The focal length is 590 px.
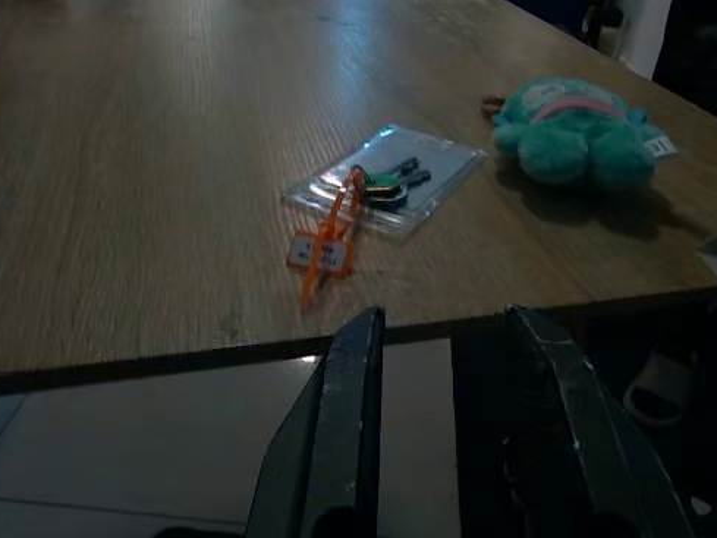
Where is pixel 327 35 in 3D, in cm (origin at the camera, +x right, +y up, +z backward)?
(-2.6, 20.2, -50.2)

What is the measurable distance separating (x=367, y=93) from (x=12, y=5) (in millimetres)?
320

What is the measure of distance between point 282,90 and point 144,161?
0.126 m

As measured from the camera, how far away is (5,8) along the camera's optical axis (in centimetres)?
48.2

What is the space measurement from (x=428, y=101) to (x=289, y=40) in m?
0.156

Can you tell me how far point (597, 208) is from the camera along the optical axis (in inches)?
11.57

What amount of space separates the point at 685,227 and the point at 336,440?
27.4cm

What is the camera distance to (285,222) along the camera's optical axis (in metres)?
0.266

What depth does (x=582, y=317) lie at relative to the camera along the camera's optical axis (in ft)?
0.781

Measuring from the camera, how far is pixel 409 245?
0.848ft

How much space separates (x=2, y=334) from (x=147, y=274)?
5.1 centimetres

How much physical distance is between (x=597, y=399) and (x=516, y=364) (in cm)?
1.8

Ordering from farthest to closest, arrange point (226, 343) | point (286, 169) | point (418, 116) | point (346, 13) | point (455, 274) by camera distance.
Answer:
point (346, 13)
point (418, 116)
point (286, 169)
point (455, 274)
point (226, 343)

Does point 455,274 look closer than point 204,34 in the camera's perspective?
Yes

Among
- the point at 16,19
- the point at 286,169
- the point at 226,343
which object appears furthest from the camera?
the point at 16,19

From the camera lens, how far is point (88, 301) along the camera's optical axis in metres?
0.217

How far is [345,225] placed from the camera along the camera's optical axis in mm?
263

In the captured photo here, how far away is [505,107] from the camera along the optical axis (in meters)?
0.334

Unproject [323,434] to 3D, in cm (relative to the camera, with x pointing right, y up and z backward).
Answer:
(-0.4, -2.1, -7.6)

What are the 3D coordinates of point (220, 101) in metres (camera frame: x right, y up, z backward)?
(-0.085, 0.104, -0.367)

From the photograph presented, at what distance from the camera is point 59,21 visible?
0.470 meters

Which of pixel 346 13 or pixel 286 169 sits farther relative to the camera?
pixel 346 13

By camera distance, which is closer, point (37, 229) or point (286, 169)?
point (37, 229)
